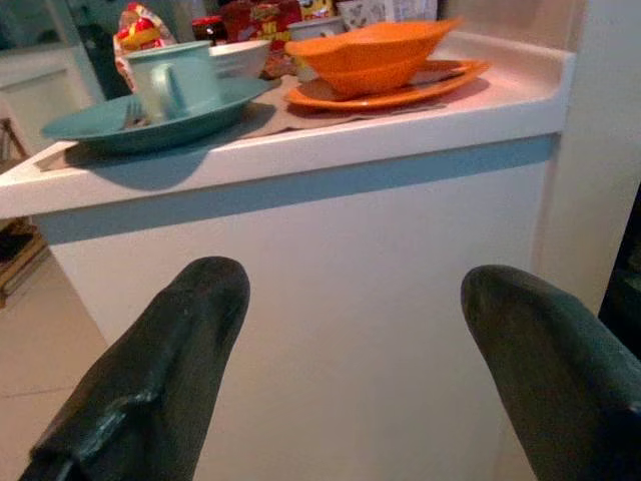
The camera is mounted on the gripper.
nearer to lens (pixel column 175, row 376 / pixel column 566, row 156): Pixel column 175, row 376.
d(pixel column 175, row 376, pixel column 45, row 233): 434mm.
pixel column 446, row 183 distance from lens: 413mm.
